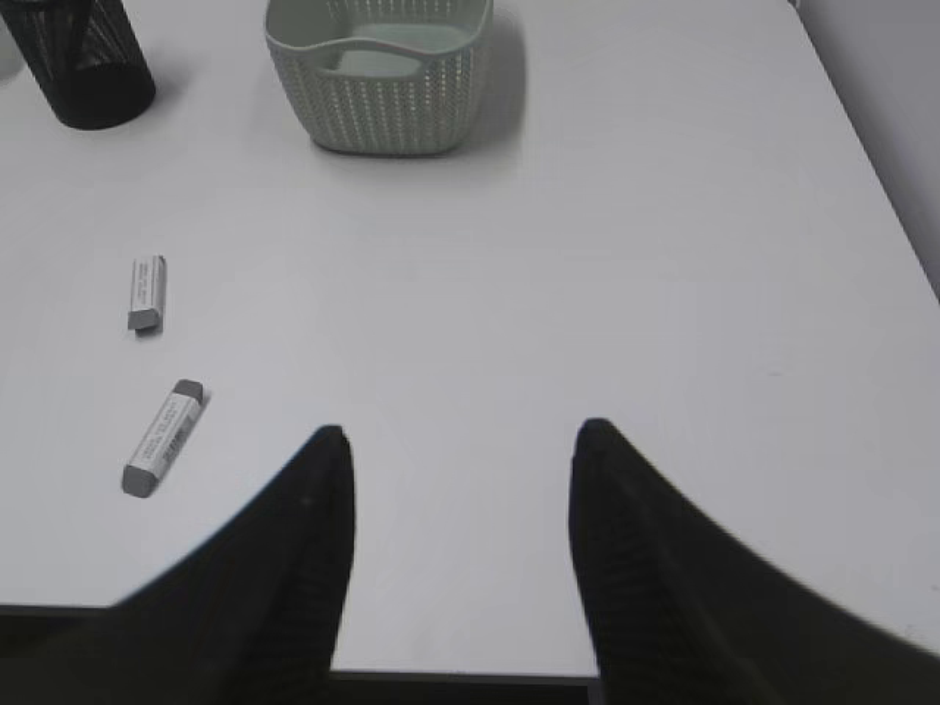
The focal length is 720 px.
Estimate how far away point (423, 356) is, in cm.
42.3
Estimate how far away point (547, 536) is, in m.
0.355
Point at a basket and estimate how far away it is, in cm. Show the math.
Location: (384, 103)
Endpoints: (279, 78), (483, 78)
Span in pixels = 483 − 279 = 204 px
Physical span ≈ 13.8 cm
Distance from the camera = focal length × physical span / span in pixels = 720 × 13.8 / 204 = 48.7 cm
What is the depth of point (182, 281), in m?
0.461
